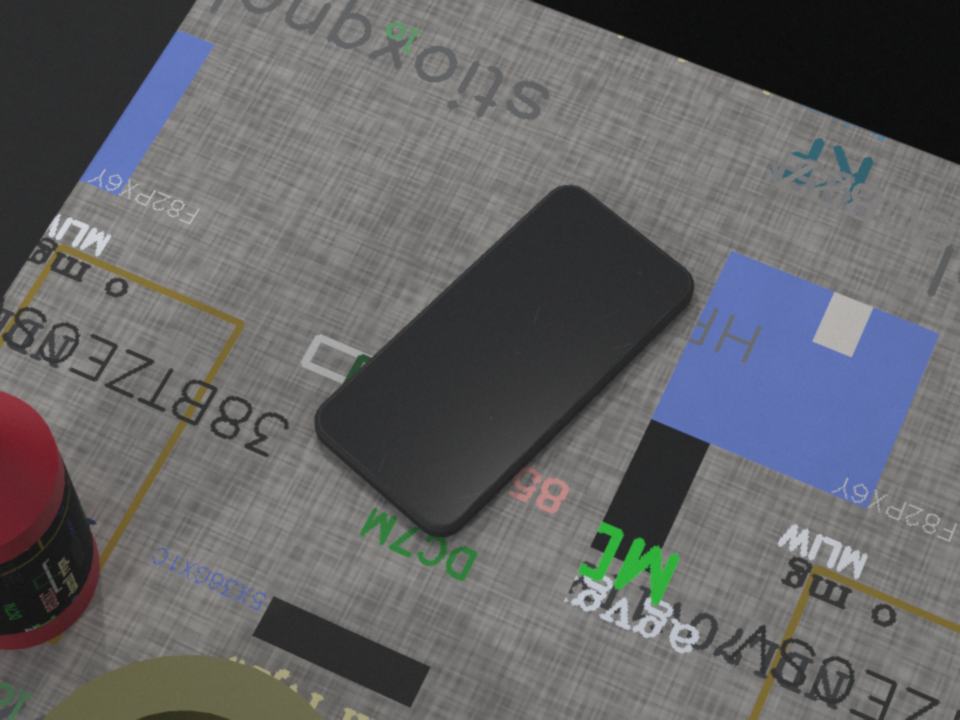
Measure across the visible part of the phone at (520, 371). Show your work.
True size: about 6.8 cm
Opposite edges: (442, 293), (569, 421)
Apparent size = sqrt((569 - 442)^2 + (421 - 293)^2) = 180 px
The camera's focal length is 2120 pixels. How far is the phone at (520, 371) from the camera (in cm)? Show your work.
Distance from the camera = focal length * true size / apparent size = 2120 * 6.8 / 180 = 80.1 cm
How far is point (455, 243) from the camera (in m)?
0.795
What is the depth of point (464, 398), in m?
0.756
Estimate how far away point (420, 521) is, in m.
0.736
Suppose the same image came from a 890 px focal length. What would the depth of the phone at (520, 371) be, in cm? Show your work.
Distance from the camera = focal length * true size / apparent size = 890 * 6.8 / 180 = 33.6 cm
